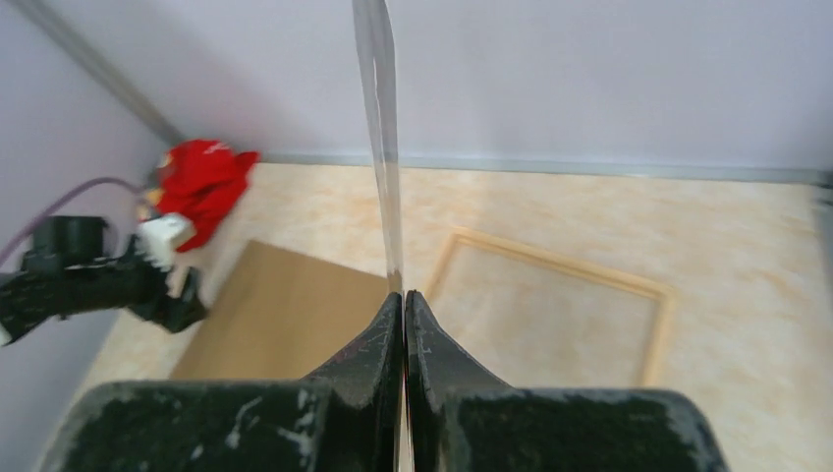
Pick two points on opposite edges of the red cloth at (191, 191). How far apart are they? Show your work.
True size ≈ 15.7 cm
Endpoints: (160, 179), (232, 207)
Apparent size = √((232 − 160)² + (207 − 179)²) = 77 px
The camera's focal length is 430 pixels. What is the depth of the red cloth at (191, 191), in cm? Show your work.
Distance = focal length × true size ÷ apparent size = 430 × 15.7 ÷ 77 = 87.7 cm
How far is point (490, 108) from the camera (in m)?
0.658
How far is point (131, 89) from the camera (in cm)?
81.0
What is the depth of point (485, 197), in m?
0.725
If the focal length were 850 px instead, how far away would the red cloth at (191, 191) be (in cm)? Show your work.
Distance = focal length × true size ÷ apparent size = 850 × 15.7 ÷ 77 = 173.3 cm
